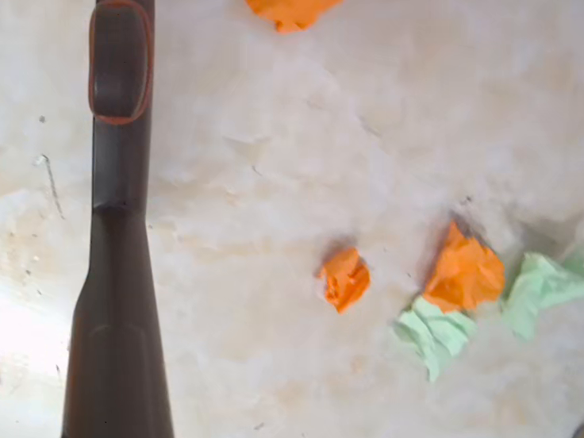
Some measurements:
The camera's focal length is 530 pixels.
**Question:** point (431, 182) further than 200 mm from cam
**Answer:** Yes

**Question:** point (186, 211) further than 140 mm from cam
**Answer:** Yes

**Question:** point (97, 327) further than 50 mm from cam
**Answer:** Yes

